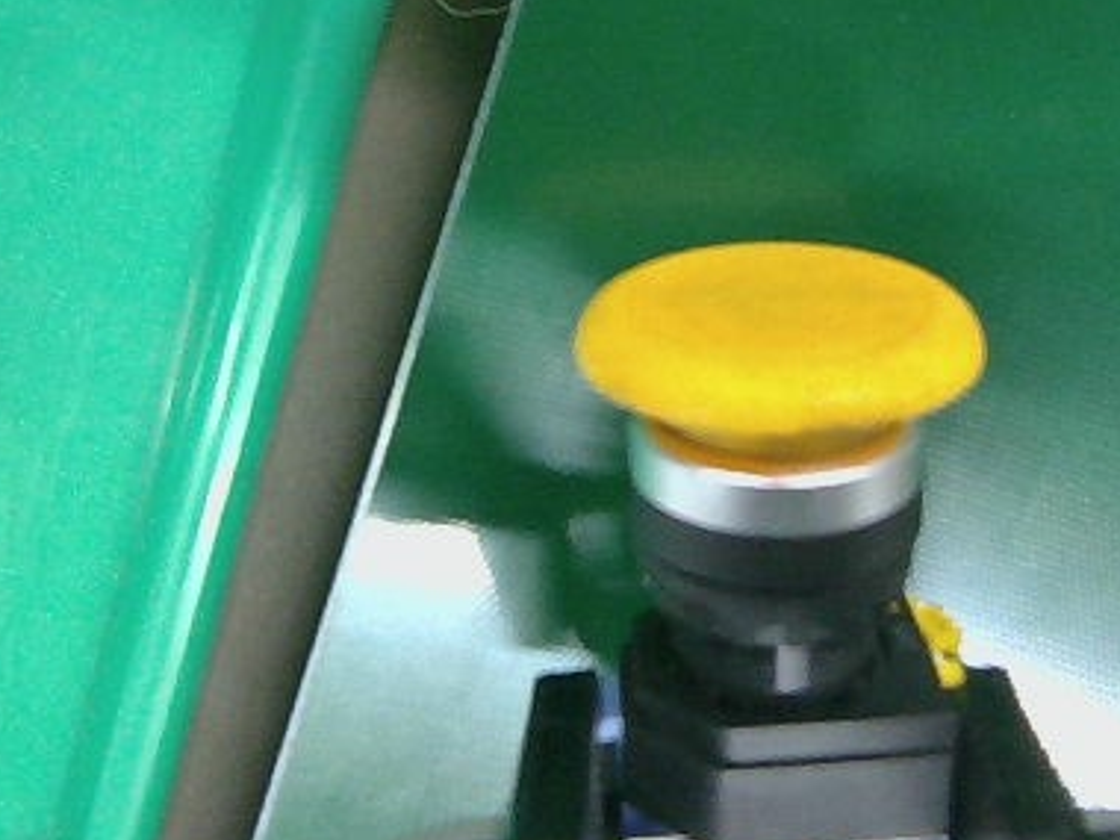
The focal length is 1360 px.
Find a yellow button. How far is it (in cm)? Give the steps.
Location: (756, 349)
Edges: (579, 352), (982, 352)
Size in pixels = 982 - 579 = 403 px
True size: about 4.0 cm
Depth = focal length * true size / size in pixels = 1360 * 4.0 / 403 = 13.5 cm
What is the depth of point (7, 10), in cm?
21.1
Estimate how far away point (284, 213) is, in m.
0.199
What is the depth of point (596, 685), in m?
0.151
